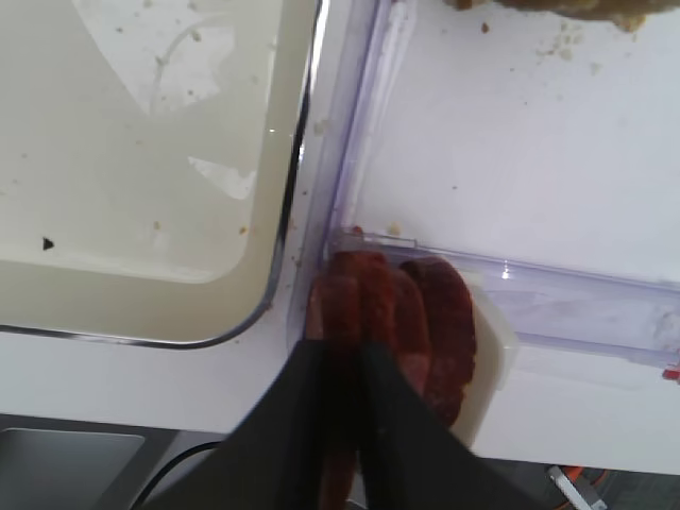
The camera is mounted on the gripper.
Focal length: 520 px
Give me the range from the camera to the surface at (x=469, y=326). (Unit: cm) Digits only. Answer: 14.2
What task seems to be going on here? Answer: It looks like food is being handled, perhaps picking up reddish-brown patties to put together burgers.
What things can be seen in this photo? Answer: A cream tray with a dark rim, a clear plastic rack, reddish-brown patty-like pieces, a brown crumbly item at the top, and scattered crumbs on a white surface.
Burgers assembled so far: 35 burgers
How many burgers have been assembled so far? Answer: 35 burgers have been assembled so far.
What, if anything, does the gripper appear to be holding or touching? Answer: The dark, blurry gripper is right over the reddish-brown patty-like pieces and seems to be touching them, though its grip is hard to make out.
Which has more distance from the camera: the surface at (x=137, y=273) or the meat patties near (x=367, y=318)? Answer: surface at (x=137, y=273)
How far from the camera would you say the tray near (x=277, y=259) is? (Unit: cm) Digits only. Answer: 16.1
